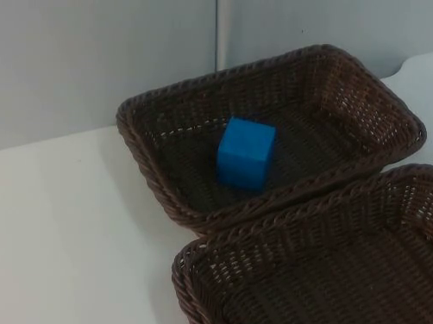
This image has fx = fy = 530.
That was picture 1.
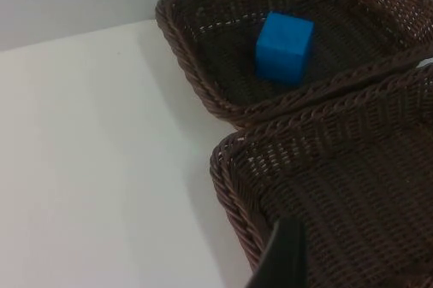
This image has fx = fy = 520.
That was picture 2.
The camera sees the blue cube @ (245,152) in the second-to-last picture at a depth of 21 in.
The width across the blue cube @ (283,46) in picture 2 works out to 2 in.
